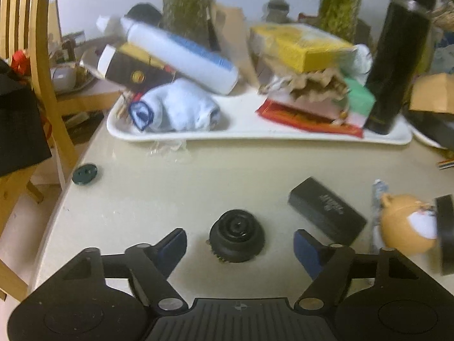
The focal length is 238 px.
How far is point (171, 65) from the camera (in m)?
0.28
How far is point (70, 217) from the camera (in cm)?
17.6
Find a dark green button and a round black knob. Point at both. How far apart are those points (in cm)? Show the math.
Dark green button: pixel (85, 174), depth ≈ 20.8 cm
Round black knob: pixel (237, 236), depth ≈ 15.7 cm
Offset in the image plane ≈ 16.4 cm
Depth offset = 20.8 − 15.7 = 5.1 cm
Straight-line distance = √(offset in the image plane² + depth offset²) = √(16.4² + 5.1²) = 17.2 cm
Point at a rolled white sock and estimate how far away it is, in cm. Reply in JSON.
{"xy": [178, 110], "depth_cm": 23.4}
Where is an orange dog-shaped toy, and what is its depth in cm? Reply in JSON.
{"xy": [409, 224], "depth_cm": 14.0}
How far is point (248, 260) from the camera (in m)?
0.17
